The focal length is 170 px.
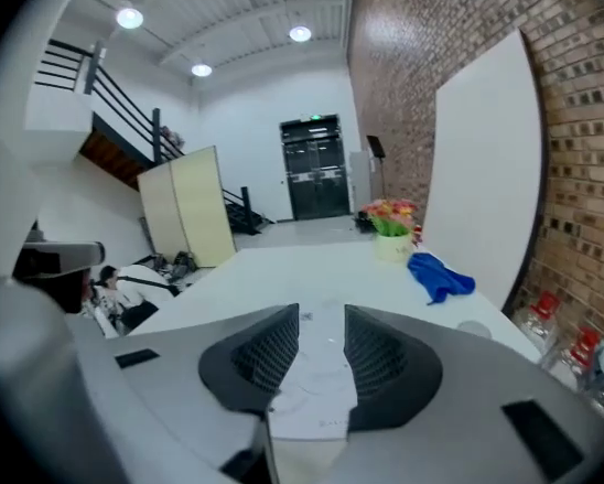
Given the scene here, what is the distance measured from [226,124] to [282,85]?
7.397 ft

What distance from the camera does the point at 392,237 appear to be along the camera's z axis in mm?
457

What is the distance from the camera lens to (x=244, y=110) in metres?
4.447

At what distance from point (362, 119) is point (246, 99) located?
3.843 metres

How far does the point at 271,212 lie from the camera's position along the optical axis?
5.536m

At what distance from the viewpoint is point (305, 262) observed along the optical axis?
1.922 feet

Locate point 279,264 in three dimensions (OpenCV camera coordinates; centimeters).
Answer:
(-8.3, 8.1, 60.8)

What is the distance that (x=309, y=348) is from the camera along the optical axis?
261 mm

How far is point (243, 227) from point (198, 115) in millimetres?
4632

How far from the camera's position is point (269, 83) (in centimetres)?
401.7

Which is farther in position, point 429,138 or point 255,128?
point 255,128

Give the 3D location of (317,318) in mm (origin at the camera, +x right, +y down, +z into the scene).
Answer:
(30, 156, 327)

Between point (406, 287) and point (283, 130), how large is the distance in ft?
18.649

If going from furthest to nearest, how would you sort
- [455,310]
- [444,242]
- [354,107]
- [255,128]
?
[255,128], [354,107], [444,242], [455,310]

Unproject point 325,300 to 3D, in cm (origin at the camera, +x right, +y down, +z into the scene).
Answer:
(5.3, 13.6, 37.6)

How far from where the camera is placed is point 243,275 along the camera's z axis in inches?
22.28

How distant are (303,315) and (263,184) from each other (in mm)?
5457

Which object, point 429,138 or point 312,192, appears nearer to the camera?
point 429,138

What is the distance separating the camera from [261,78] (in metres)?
3.973

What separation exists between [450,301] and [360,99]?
15.826 feet

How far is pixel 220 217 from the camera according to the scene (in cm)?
233.2

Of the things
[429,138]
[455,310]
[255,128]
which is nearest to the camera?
[455,310]

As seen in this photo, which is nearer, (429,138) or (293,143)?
(429,138)
